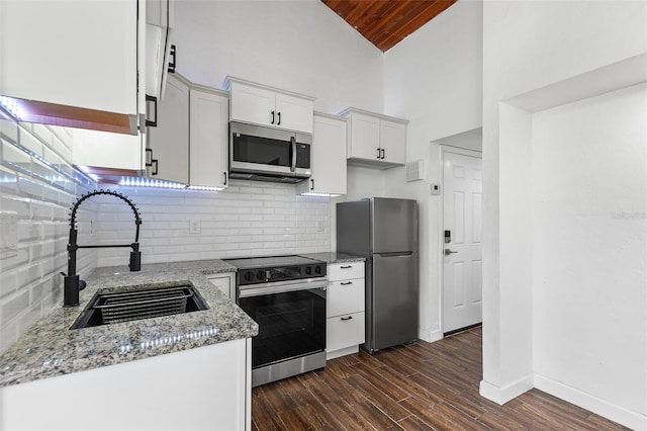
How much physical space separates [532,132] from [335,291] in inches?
83.9

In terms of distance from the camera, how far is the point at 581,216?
2234 mm

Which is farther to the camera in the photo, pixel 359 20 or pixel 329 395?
pixel 359 20

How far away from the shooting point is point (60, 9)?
2.35ft

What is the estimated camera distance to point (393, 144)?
3.59 meters

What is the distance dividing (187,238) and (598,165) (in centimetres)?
324

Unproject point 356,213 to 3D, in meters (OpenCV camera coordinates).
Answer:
(0.34, -0.02, 3.27)

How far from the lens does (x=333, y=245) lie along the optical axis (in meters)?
3.59

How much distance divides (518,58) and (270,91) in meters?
1.93

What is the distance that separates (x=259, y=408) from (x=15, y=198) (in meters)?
1.93

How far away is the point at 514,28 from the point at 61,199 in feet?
9.50

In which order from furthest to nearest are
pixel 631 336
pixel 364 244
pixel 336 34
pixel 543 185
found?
pixel 336 34 → pixel 364 244 → pixel 543 185 → pixel 631 336

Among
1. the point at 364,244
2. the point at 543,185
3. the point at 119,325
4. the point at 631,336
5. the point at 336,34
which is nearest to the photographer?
the point at 119,325

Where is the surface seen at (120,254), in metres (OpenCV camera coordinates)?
(-1.63, 0.31, 2.52)

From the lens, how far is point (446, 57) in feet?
10.8

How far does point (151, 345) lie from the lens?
88 centimetres

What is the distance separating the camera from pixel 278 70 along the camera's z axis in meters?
3.33

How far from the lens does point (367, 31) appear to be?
3.82m

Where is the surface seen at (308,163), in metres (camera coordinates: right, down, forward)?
(-0.14, -0.49, 2.96)

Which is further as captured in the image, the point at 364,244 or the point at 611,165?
the point at 364,244

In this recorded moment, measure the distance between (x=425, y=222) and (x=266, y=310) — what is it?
196 centimetres

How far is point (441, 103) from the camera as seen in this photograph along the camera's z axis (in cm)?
330
